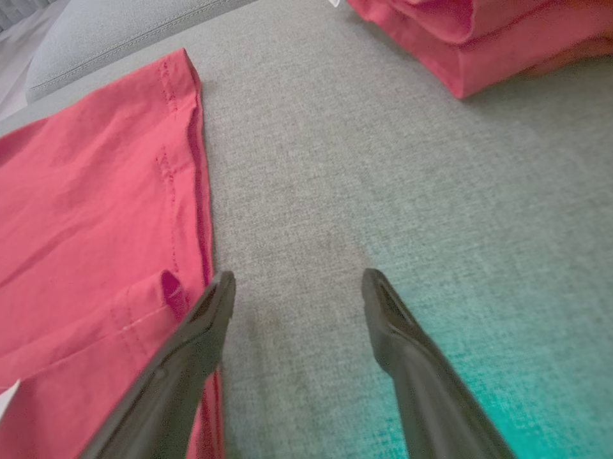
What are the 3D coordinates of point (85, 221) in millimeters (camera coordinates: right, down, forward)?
(-98, -4, 136)

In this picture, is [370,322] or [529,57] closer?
[370,322]

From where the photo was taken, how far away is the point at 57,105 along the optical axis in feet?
0.785

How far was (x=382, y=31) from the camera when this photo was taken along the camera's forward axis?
0.584 ft

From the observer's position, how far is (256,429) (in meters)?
0.084

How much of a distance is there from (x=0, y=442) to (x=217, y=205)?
10.2cm

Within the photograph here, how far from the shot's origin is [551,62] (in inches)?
4.89

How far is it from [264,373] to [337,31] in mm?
189

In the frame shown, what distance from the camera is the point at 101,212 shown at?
0.137 m

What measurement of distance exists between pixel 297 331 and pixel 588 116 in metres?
0.131

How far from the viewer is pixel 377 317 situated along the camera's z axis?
0.270ft

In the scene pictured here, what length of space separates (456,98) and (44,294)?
186 millimetres

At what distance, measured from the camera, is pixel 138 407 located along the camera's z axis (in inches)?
2.26

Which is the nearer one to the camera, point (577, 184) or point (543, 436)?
point (543, 436)

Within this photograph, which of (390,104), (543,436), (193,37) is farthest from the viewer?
(193,37)

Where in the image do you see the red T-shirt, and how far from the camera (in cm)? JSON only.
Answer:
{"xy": [43, 223], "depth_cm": 13.9}

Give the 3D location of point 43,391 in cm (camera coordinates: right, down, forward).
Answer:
(-8.3, 5.1, 8.9)

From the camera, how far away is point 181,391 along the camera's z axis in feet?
0.211
